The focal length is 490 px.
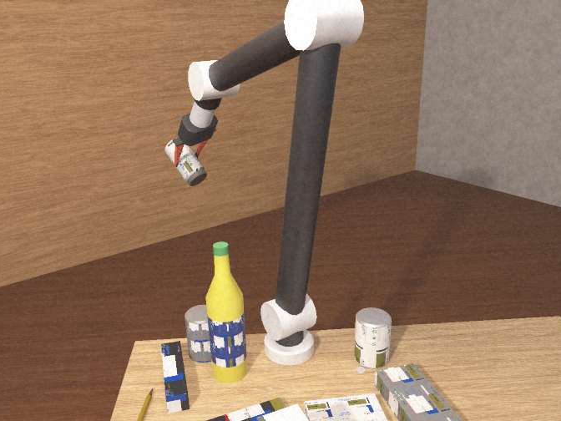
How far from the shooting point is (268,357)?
1.097 m

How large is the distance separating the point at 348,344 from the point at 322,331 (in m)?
0.077

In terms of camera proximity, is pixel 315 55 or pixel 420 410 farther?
pixel 420 410

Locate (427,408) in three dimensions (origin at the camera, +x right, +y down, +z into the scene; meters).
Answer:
(0.264, 0.357, 0.906)

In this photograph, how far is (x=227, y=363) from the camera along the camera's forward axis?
1010 millimetres

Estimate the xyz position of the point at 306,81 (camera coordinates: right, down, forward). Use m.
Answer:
(0.042, -0.210, 0.806)

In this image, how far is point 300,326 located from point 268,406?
7.43 inches

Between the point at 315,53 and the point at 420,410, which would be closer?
the point at 315,53

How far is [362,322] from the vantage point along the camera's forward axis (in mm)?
1040

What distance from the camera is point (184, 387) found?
96.0cm

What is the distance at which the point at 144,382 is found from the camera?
1032 millimetres

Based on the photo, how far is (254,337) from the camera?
1.178 metres

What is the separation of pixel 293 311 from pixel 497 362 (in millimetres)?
453

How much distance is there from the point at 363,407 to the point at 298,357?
0.625 ft

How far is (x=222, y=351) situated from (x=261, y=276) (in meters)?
1.850

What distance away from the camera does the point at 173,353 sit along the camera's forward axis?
1.059 metres

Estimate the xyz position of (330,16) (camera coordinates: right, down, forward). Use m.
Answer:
(0.073, -0.290, 0.739)

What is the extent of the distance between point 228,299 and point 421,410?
40.5 cm

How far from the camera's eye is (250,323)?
2.405 m

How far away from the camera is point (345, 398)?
3.110 ft
